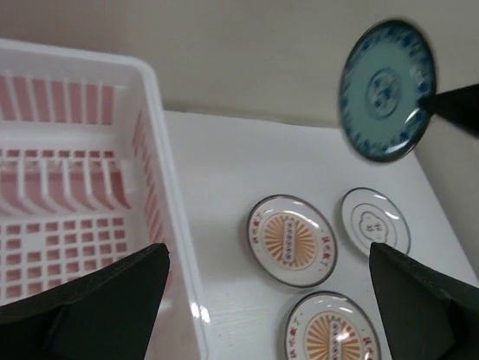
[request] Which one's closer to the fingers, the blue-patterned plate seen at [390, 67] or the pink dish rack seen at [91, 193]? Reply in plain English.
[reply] Given the blue-patterned plate and the pink dish rack, the closer one to the gripper is the blue-patterned plate.
